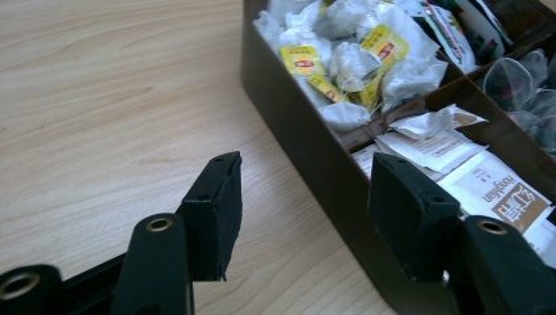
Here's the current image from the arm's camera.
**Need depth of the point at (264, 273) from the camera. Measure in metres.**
The point at (264, 273) sits about 0.167 metres away.

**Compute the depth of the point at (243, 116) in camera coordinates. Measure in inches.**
Around 8.5 inches.

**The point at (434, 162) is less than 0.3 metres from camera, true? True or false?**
true

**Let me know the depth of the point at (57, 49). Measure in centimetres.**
Estimated at 21.4 centimetres.

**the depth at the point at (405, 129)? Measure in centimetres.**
That's 18.6 centimetres.

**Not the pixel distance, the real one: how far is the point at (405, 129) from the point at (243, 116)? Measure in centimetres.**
11.4 centimetres or so.

